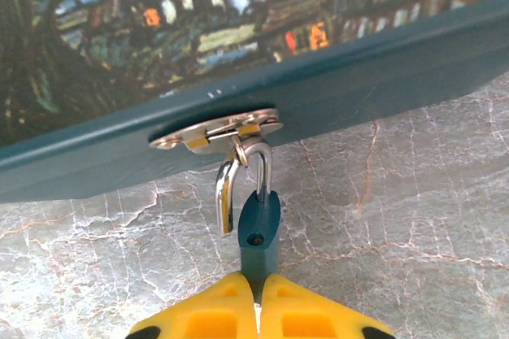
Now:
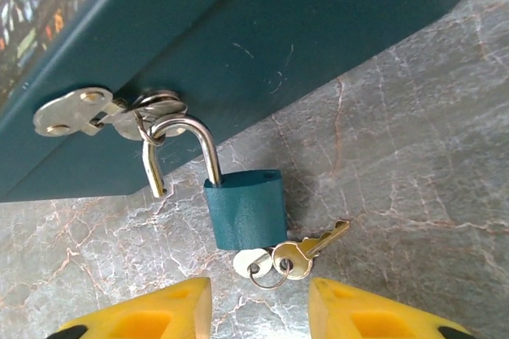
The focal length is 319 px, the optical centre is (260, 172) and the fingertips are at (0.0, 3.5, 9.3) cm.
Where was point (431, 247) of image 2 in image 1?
[438, 276]
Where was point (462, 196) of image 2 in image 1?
[465, 236]
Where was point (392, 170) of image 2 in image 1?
[413, 209]
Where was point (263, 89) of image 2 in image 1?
[330, 119]
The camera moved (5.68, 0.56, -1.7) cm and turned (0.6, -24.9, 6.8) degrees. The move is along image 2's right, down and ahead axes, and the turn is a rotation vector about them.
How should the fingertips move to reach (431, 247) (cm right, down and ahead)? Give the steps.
Match in image 1: (438, 276)
Lens distortion: small
With the camera's turn undone = (438, 276) rotated by (-0.6, 24.9, -6.8) degrees = (723, 289)
Parallax in x = 723 - 431 = 292 px
Pixels from centre = 723 - 260 = 463 px
Depth = (focal length · move right - pixels from centre · move ahead) / parallax = (319 · 5.68 - 463 · (-1.7)) / 292 = (1811.92 - (-787.1)) / 292 = 2599.02 / 292 = 8.9 cm
Right of the camera = (x - centre x) · depth / focal length = (431 - 260) · 8.9 / 319 = 4.8 cm
Down from the camera = (y - centre y) · depth / focal length = (247 - 172) · 8.9 / 319 = 2.1 cm
From the fingertips = (right, down, depth) - fingertips = (4.8, 2.1, 8.9) - (0.0, 3.5, 9.3) = (4.8, -1.4, -0.4) cm
Between the fingers? maybe
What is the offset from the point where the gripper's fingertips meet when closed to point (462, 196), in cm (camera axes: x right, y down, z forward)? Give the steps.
Match in image 1: (465, 236)
Lens distortion: small
With the camera's turn undone = (465, 236) rotated by (-0.6, 24.9, -6.8) degrees = (777, 227)
Parallax in x = 777 - 462 = 315 px
Pixels from centre = 777 - 260 = 517 px
Depth = (focal length · move right - pixels from centre · move ahead) / parallax = (319 · 5.68 - 517 · (-1.7)) / 315 = (1811.92 - (-878.9)) / 315 = 2690.82 / 315 = 8.5 cm
Right of the camera = (x - centre x) · depth / focal length = (462 - 260) · 8.5 / 319 = 5.4 cm
Down from the camera = (y - centre y) · depth / focal length = (196 - 172) · 8.5 / 319 = 0.6 cm
From the fingertips = (right, down, depth) - fingertips = (5.4, 0.6, 8.5) - (0.0, 3.5, 9.3) = (5.4, -2.9, -0.8) cm
Between the fingers? no
